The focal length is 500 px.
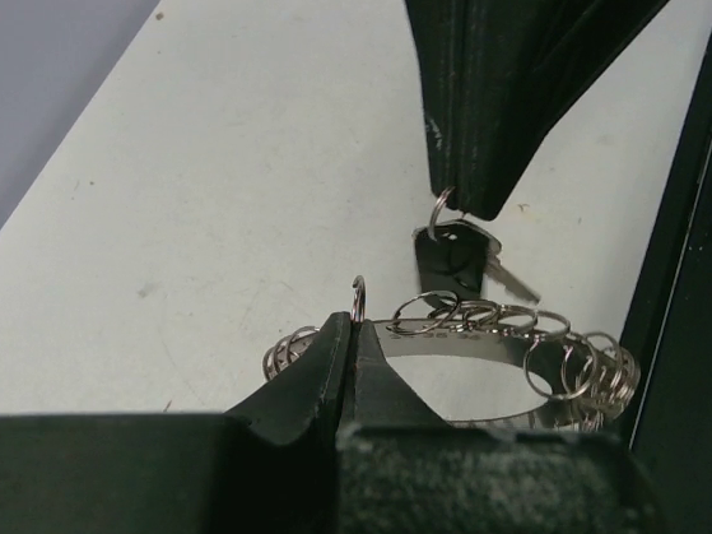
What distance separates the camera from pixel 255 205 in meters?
0.535

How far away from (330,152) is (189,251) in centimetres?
18.4

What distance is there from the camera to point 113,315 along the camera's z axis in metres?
0.532

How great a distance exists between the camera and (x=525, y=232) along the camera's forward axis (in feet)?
1.440

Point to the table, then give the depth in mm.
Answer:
[192,151], 595 mm

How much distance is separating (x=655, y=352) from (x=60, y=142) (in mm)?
736

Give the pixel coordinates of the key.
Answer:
(452, 260)

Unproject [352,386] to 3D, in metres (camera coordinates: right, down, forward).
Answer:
(-0.001, 0.022, 0.092)

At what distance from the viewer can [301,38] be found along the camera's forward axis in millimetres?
619

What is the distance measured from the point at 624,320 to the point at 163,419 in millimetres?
421

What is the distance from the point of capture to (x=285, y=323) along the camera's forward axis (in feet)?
1.543

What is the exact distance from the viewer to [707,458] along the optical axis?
13.27 inches

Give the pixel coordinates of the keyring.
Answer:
(474,386)

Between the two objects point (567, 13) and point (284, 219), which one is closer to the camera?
point (567, 13)

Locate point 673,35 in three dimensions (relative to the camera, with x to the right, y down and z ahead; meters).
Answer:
(0.309, -0.226, 0.477)

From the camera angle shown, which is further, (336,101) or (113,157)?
(113,157)

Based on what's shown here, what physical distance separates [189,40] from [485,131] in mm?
677

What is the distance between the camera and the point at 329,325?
0.135m

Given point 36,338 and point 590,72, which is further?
point 36,338

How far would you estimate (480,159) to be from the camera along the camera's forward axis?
122mm
